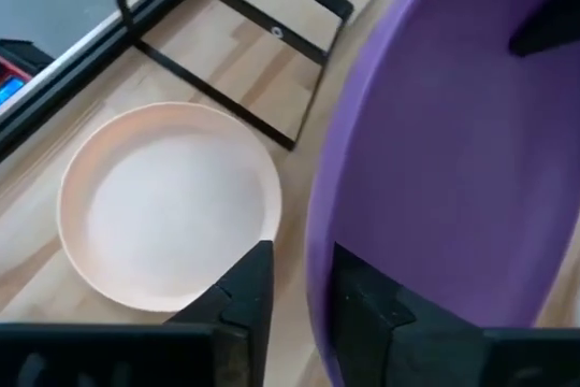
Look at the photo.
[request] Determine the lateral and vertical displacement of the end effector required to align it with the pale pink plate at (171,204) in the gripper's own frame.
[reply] Left by 10.0 cm, down by 5.9 cm.
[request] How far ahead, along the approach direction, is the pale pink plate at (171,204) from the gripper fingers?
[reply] 19.6 cm.
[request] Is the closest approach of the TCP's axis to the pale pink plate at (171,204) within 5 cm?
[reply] No.
